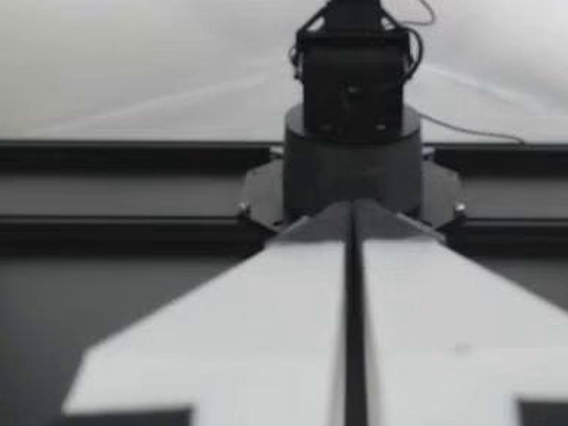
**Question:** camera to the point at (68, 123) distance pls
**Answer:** It's about 983 mm away.

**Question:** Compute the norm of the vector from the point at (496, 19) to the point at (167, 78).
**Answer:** Somewhere around 337 mm.

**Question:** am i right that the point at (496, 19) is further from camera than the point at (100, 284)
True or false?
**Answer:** True

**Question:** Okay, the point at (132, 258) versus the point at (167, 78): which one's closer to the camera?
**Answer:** The point at (132, 258), by the look of it.

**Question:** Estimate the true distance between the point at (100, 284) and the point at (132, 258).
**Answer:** The distance is about 41 mm.

